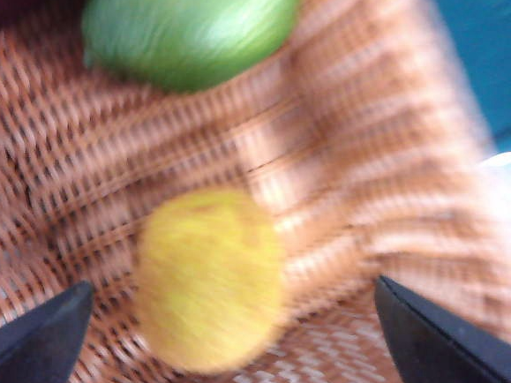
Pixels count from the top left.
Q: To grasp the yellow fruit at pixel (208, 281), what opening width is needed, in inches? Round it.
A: Probably around 2 inches.
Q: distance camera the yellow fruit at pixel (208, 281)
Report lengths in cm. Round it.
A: Estimated at 14 centimeters.
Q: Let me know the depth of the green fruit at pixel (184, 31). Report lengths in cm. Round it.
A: It's about 14 centimeters away.
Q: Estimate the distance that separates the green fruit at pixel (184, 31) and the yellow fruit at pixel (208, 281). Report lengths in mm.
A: I'd say 85 millimeters.
